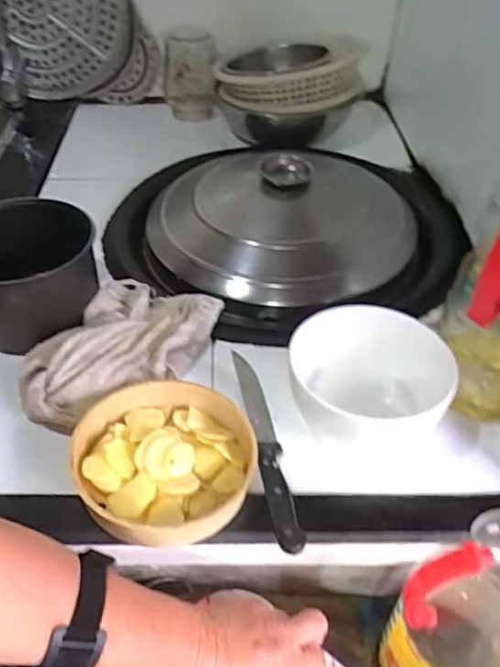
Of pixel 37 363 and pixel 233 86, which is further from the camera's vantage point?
pixel 233 86

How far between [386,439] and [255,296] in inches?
9.55

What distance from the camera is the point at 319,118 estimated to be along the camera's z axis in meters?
0.976

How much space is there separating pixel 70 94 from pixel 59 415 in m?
0.852

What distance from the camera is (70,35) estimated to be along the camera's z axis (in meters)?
1.062

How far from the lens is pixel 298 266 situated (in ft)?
2.331

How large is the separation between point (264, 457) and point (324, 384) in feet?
0.422

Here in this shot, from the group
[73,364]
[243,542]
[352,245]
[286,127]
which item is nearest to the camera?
[243,542]

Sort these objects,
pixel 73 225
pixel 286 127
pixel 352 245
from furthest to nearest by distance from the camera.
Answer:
pixel 286 127 → pixel 352 245 → pixel 73 225

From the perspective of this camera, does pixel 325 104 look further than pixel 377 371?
Yes

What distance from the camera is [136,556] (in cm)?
48.4

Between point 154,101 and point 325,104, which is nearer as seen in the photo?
point 325,104

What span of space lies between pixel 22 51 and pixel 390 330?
927 mm

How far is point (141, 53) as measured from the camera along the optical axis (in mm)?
1094

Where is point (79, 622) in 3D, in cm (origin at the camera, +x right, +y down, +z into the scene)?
(-10.8, 18.4, 34.6)

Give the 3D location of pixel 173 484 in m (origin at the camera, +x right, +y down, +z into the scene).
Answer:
(-0.066, 0.130, 0.478)

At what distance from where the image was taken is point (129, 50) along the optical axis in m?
1.092

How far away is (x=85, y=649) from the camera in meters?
0.343

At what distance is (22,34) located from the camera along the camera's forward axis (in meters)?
1.064

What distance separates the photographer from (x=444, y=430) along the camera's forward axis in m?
0.583

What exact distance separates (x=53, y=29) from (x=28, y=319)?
0.637 m

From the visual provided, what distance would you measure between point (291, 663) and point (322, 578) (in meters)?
0.168

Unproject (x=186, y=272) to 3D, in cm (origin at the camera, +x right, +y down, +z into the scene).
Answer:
(-8.4, -7.8, 74.0)
